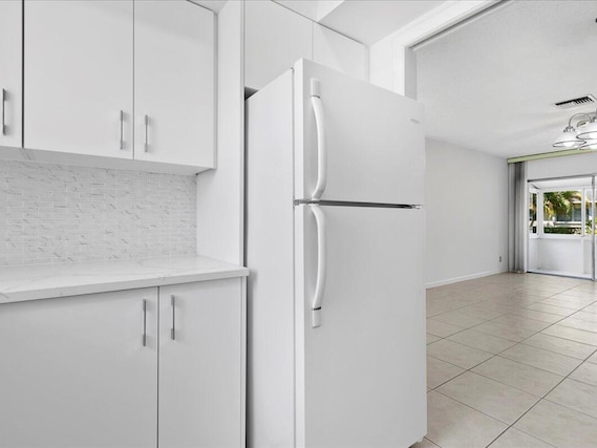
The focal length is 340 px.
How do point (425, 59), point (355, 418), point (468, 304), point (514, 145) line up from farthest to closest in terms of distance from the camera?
point (514, 145) > point (468, 304) > point (425, 59) > point (355, 418)

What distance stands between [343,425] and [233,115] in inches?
57.7

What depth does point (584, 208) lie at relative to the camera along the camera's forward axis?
676 cm

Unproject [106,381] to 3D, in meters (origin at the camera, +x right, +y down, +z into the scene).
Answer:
(-0.71, 0.58, 1.23)

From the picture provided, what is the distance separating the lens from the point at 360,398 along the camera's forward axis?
1.39 meters

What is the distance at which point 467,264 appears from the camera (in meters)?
6.50

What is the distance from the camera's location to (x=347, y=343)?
136 centimetres

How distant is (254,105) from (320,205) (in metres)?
0.63

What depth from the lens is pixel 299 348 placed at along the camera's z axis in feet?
4.11

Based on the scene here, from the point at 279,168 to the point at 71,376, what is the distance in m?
1.07

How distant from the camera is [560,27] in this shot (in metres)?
2.57

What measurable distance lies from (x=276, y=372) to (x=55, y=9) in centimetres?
176

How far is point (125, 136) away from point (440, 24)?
1.70 meters

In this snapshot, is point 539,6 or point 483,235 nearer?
point 539,6

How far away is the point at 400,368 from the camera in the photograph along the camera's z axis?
155cm

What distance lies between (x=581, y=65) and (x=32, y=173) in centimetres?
442

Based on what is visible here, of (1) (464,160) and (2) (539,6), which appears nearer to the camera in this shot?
(2) (539,6)

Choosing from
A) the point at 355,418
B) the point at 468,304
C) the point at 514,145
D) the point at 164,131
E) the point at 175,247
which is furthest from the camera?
the point at 514,145

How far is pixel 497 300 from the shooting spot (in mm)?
4869

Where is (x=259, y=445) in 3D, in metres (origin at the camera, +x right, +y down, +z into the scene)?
(-0.18, 1.00, 1.51)

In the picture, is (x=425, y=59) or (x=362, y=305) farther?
(x=425, y=59)

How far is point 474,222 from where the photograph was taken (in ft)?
21.9

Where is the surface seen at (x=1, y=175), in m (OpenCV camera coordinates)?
(-1.39, -0.23, 1.57)
